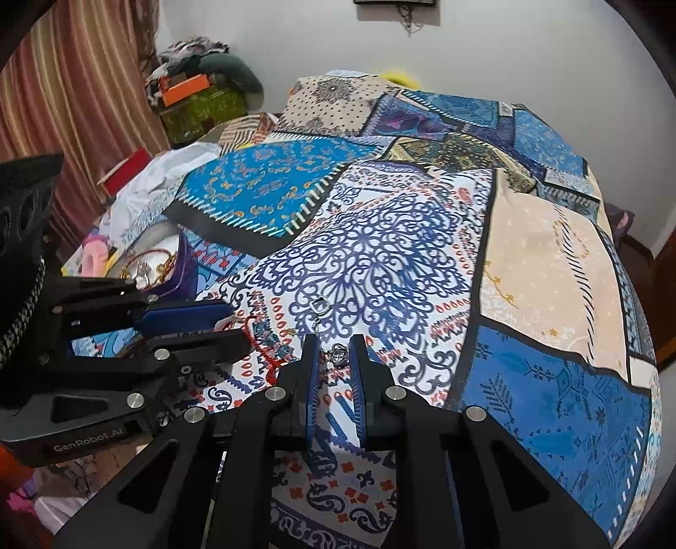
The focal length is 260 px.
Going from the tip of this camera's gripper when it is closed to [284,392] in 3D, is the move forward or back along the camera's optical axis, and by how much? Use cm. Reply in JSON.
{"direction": "back", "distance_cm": 4.9}

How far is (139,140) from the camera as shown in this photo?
48.55 inches

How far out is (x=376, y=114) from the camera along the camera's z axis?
50.2 cm

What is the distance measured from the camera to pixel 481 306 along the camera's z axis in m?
0.13

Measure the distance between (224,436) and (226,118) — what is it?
1795 mm

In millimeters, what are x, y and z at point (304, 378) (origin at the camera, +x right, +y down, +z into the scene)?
(-9, 36, 89)

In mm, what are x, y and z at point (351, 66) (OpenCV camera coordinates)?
(123, -1172, 1078)

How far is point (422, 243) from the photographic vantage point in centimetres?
15.9

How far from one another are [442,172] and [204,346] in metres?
0.30

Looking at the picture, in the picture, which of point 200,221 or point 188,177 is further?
point 188,177

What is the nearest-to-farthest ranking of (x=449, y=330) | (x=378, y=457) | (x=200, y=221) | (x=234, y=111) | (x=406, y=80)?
(x=378, y=457) → (x=449, y=330) → (x=200, y=221) → (x=406, y=80) → (x=234, y=111)

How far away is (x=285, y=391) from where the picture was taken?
8.0cm

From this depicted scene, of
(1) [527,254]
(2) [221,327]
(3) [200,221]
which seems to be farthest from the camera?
(3) [200,221]

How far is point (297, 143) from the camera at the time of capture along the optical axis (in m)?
0.37

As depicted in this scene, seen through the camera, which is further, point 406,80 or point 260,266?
point 406,80

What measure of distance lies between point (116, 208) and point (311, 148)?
0.73m

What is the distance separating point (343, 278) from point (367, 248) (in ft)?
0.09

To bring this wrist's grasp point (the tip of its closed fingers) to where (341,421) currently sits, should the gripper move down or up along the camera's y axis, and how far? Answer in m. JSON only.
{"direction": "down", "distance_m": 0.025}

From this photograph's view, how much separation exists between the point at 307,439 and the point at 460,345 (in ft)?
0.29

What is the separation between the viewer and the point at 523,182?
10.59 inches

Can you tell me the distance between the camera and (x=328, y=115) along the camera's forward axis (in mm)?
496

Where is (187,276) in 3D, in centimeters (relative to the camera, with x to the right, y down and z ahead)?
(-11.9, -0.2, 19.7)

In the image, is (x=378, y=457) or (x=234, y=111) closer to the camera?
(x=378, y=457)

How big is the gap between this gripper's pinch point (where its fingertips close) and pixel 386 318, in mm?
33

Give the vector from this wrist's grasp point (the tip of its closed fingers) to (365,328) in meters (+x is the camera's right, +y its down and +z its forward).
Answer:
(0.017, -0.012, 0.000)

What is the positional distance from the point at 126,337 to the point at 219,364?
13.3 centimetres

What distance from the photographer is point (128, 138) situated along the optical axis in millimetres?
1168
